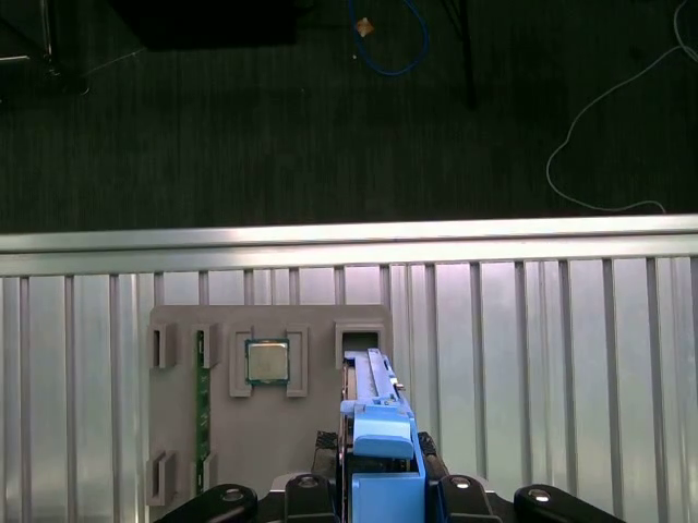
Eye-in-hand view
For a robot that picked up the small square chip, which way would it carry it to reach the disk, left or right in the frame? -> right
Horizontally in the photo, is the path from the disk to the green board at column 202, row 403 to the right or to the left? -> left
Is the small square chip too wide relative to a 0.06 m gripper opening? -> no
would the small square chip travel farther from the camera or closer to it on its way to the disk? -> closer
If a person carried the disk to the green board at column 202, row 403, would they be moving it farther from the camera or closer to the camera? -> farther
